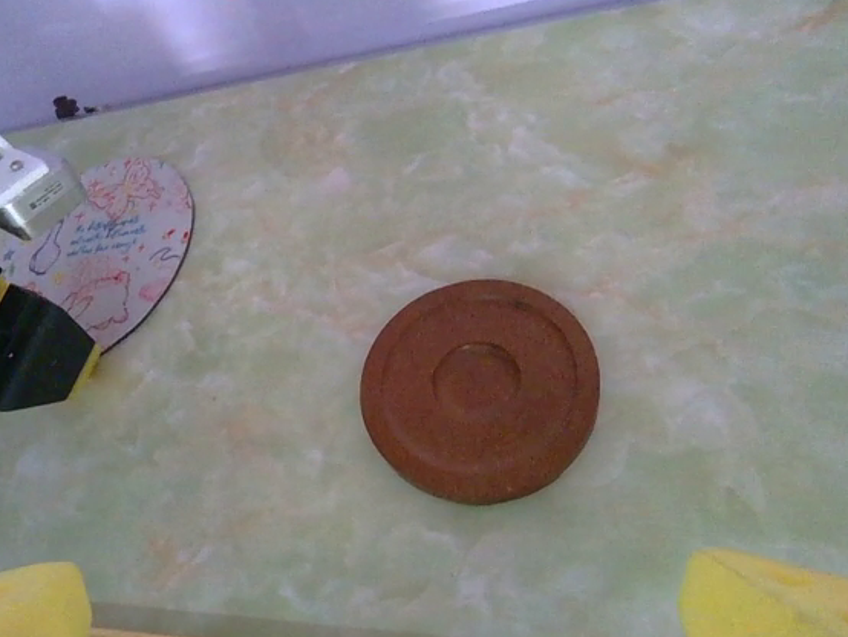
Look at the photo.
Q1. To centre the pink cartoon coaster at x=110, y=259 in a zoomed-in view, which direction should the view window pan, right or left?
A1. left

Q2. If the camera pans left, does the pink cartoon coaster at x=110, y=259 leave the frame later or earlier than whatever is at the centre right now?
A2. later

